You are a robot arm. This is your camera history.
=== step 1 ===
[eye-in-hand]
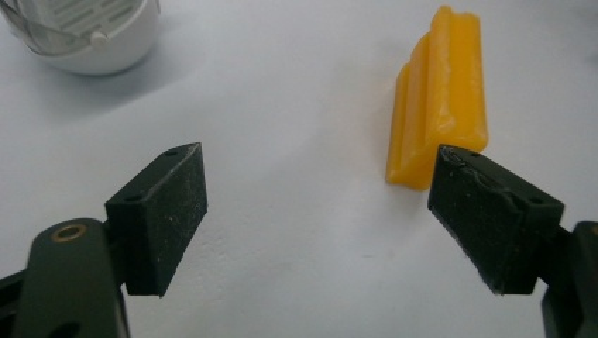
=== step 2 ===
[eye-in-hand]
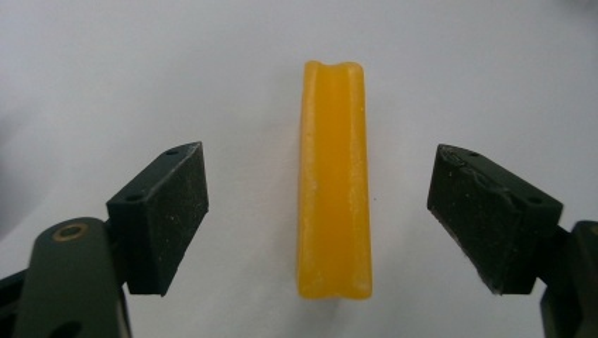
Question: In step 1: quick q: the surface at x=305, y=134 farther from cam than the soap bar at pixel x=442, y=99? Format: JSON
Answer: {"result": true}

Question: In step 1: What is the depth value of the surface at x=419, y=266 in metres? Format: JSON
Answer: {"result_m": 0.191}

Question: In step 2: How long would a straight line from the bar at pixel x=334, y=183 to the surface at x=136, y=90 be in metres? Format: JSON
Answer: {"result_m": 0.170}

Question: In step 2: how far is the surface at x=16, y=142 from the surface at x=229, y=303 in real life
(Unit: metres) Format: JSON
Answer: {"result_m": 0.181}

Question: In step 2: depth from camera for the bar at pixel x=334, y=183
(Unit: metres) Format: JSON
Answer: {"result_m": 0.130}

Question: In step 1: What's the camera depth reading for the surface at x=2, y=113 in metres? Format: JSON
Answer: {"result_m": 0.204}

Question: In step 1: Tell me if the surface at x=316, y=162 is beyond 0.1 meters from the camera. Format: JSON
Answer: {"result": true}

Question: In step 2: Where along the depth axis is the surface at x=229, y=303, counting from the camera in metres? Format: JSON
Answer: {"result_m": 0.180}

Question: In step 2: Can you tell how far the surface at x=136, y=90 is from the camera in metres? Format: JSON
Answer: {"result_m": 0.217}

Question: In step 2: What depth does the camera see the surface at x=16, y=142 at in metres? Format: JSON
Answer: {"result_m": 0.206}

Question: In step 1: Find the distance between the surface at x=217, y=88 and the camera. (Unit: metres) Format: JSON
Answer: {"result_m": 0.234}

